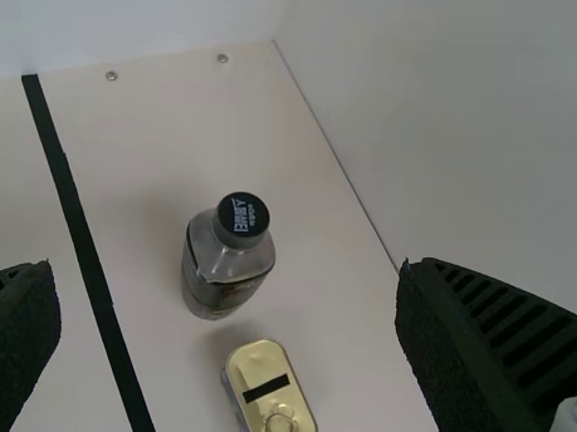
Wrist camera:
<question>Let me know whether the upright bottle at (225,261) is farther from the camera than 160 millimetres.</question>
<answer>Yes.</answer>
<question>the depth at the point at (34,35) (mm)? A rough figure will do.</question>
<answer>Roughly 519 millimetres from the viewpoint.</answer>
<question>Calculate the distance from the upright bottle at (225,261) to the point at (230,426). In mm, please. A rough figure will do.</question>
<answer>About 171 millimetres, straight-line.</answer>
<question>What's the camera's distance to the point at (365,320) (mm)? A rough figure will do.</question>
<answer>Looks like 527 millimetres.</answer>
<question>Estimate the real-world distance between the point at (34,35) and the point at (365,320). In mm, please. A rough figure will do.</question>
<answer>I'd say 465 millimetres.</answer>
